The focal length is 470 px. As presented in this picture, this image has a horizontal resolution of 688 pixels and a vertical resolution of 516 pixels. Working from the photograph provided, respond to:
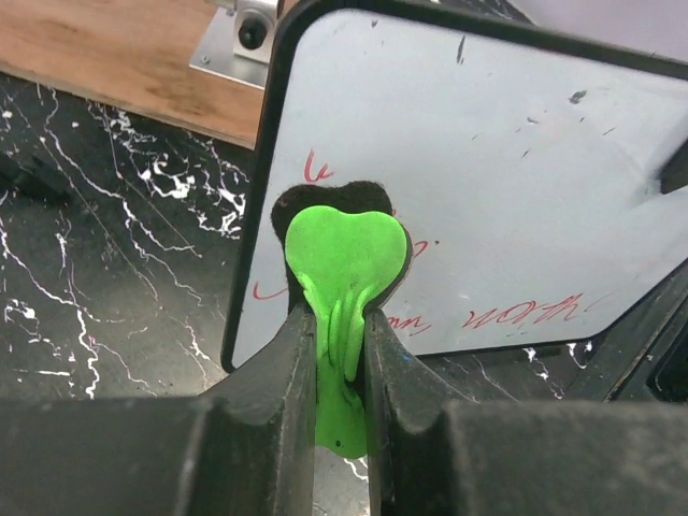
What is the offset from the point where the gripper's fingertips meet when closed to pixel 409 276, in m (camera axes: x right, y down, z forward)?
(0.034, -0.010, 0.088)

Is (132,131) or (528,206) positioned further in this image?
(132,131)

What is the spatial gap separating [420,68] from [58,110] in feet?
1.141

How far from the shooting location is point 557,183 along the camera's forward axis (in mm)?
211

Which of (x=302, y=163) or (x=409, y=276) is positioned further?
(x=409, y=276)

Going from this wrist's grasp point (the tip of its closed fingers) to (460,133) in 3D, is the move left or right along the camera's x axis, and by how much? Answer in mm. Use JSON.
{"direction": "right", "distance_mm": 45}

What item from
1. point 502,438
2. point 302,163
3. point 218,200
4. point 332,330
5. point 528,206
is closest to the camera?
point 502,438

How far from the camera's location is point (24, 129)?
361mm

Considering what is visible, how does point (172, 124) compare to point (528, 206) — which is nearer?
point (528, 206)

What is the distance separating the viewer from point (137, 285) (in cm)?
32.4

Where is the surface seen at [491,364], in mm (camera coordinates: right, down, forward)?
(115, 83, 359)

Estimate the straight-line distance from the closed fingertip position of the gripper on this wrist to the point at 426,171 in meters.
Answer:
0.072

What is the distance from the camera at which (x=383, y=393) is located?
0.080 m

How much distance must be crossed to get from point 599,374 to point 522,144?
0.911 ft

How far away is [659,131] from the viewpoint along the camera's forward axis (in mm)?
203

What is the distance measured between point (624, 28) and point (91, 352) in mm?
705

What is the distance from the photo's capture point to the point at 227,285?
340mm

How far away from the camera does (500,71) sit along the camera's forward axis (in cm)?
15.8

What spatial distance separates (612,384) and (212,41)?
1.524 ft

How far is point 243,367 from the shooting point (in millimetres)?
94

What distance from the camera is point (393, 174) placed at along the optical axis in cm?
18.1

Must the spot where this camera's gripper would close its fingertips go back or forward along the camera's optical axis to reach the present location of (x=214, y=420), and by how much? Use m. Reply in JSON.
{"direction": "back", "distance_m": 0.111}

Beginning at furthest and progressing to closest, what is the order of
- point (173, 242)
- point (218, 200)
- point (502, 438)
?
point (218, 200) → point (173, 242) → point (502, 438)

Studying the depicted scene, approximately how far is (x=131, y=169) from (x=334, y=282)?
0.298 m

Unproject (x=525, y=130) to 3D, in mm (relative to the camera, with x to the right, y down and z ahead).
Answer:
(71, -50, 181)

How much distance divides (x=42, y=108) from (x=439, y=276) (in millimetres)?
347

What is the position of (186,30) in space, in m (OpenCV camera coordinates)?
(-0.147, -0.213, 0.435)
